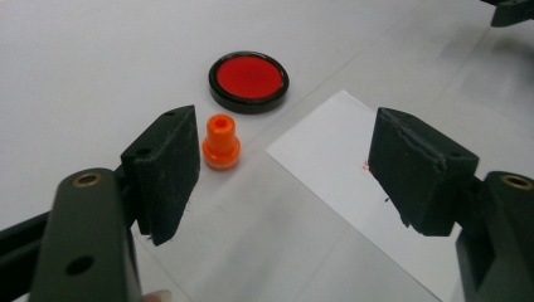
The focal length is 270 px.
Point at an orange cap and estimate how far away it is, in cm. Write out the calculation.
Position in the image: (221, 146)
Edges: (221, 113), (221, 169)
Size in pixels = 169 - 113 = 56 px
Physical size ≈ 3.7 cm
Distance = focal length · physical size / size in pixels = 270 · 3.7 / 56 = 17.8 cm
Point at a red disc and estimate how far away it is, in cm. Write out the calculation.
Position in the image: (249, 77)
Edges: (217, 78), (281, 78)
Size in pixels = 281 - 217 = 64 px
Physical size ≈ 5.5 cm
Distance = focal length · physical size / size in pixels = 270 · 5.5 / 64 = 23.2 cm
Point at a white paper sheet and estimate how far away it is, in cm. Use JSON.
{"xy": [321, 150], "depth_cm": 21.1}
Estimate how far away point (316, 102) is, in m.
0.242
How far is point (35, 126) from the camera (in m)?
0.193
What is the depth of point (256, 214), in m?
0.175
